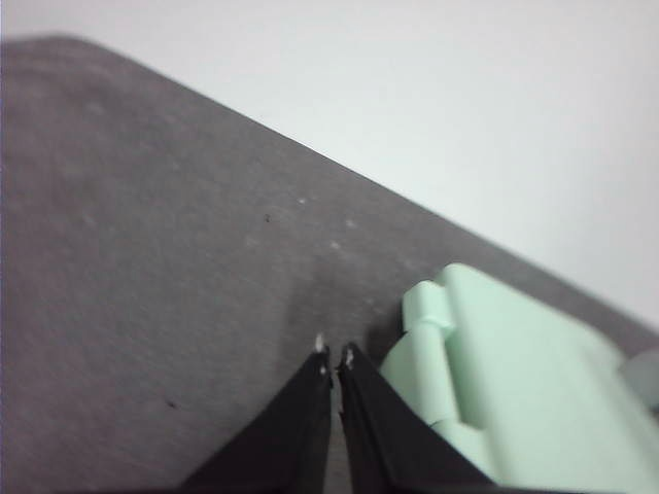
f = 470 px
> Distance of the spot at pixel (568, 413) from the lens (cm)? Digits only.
26
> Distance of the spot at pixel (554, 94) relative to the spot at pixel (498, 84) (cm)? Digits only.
8
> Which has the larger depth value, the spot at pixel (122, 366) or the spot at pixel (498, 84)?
spot at pixel (498, 84)
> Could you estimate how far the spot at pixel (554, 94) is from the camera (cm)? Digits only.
66
